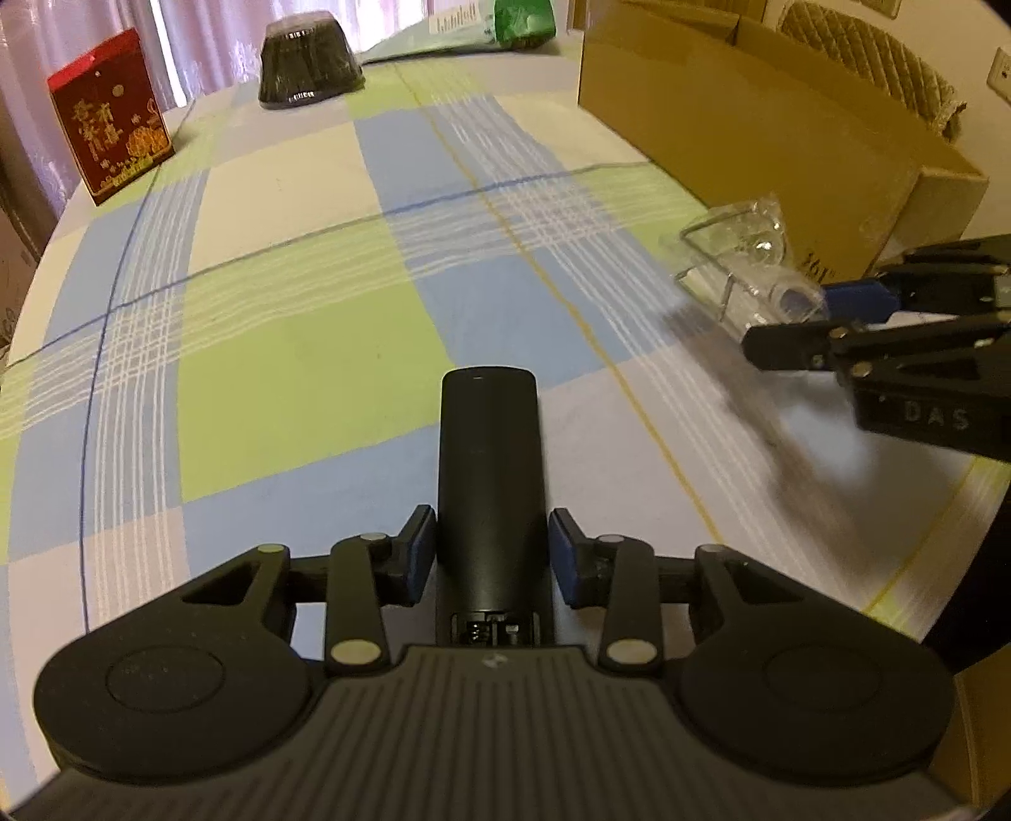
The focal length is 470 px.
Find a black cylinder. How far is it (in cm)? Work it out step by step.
Pixel: (493, 517)
Edges: (438, 506), (545, 506)
Apparent span = 545 − 438 = 107 px
Real span ≈ 3.6 cm
Distance from the camera = focal length × real span / apparent span = 470 × 3.6 / 107 = 15.8 cm
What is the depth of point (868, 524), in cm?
17.9
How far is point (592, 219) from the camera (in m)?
0.29
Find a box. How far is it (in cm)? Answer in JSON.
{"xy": [742, 112], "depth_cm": 23.3}
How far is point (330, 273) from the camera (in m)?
0.26
